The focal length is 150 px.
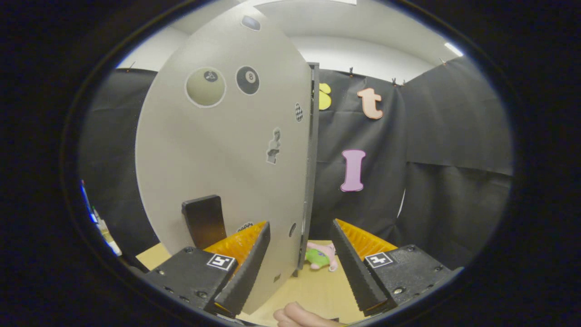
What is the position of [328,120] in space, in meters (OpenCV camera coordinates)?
(0.209, -0.316, 0.841)

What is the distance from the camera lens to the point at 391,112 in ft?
2.514

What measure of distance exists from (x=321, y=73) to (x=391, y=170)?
0.886 meters

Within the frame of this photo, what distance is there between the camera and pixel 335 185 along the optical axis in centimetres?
86.3

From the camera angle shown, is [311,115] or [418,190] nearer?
[311,115]

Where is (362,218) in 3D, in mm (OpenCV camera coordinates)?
(459, 414, 846)

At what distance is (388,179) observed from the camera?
802mm

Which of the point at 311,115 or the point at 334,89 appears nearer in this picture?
the point at 311,115

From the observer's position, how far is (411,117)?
0.689 metres

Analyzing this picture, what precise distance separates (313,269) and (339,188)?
56.5 cm

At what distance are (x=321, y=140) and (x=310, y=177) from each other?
0.522 meters

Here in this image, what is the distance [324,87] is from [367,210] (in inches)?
38.43

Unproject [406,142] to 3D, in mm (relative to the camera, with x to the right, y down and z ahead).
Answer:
(752, -175, 757)

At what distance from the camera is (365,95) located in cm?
78.7

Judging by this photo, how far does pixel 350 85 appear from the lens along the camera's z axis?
79.6 centimetres

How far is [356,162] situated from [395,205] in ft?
1.514

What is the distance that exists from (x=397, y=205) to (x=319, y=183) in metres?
0.601

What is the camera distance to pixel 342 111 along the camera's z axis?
825 millimetres

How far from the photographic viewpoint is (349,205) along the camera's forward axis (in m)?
0.857

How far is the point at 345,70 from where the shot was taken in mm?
803
